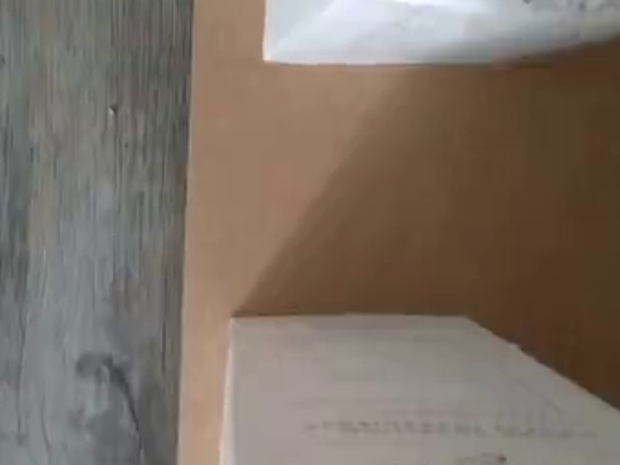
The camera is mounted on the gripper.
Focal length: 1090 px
### Range to the spot at pixel (361,281) (cm)?
30.2

### Depth to the spot at pixel (123,360), please. [cm]
36.8

### Could you work out the distance between the spot at pixel (172,66) and the spot at pixel (473,256) (cm)?
12.3

### I'd like the distance from the camera to the spot at pixel (181,6). [cm]
36.1

### Could you estimate how far the spot at pixel (568,199) is from the camera (cm)?
30.7

